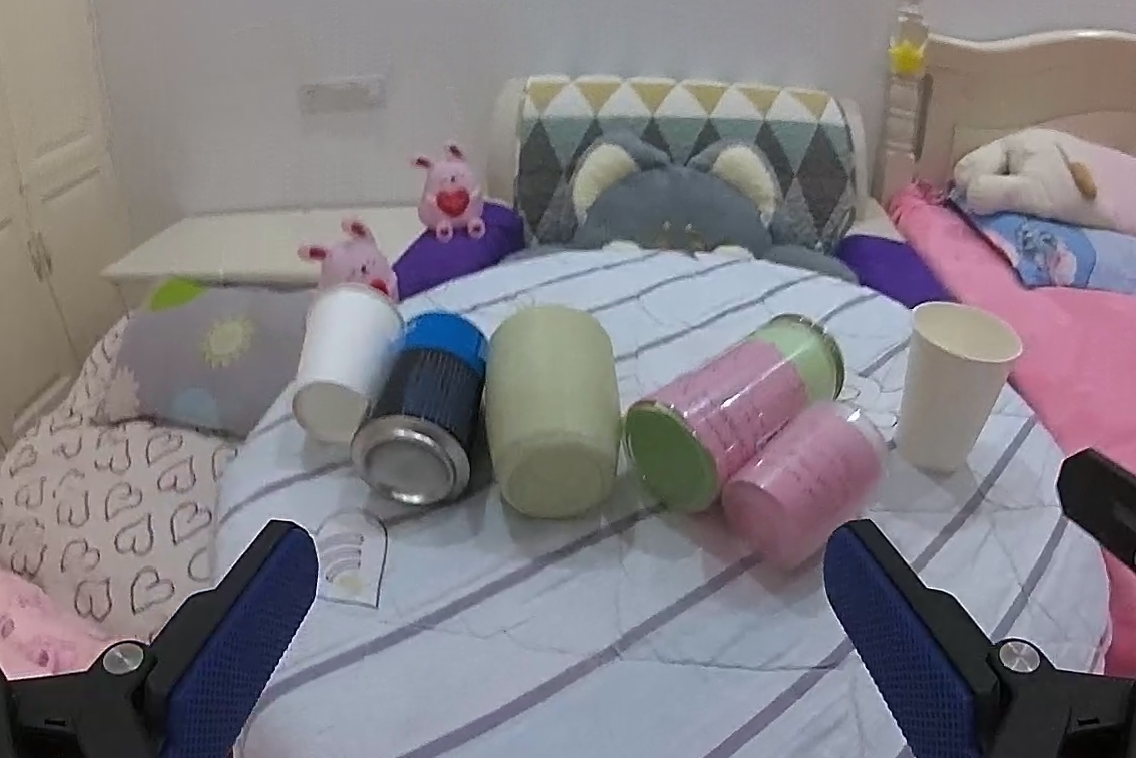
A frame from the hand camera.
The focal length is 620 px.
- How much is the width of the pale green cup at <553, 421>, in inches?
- It's about 2.7 inches across.
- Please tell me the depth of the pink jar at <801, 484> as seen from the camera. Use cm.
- About 25.8 centimetres.
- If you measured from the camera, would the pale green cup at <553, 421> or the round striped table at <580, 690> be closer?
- The round striped table, it seems.
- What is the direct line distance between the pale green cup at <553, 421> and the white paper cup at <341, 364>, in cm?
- Straight line: 13.9 centimetres.
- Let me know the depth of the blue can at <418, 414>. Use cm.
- Close to 29.8 centimetres.
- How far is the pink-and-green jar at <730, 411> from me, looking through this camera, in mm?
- Roughly 297 millimetres.
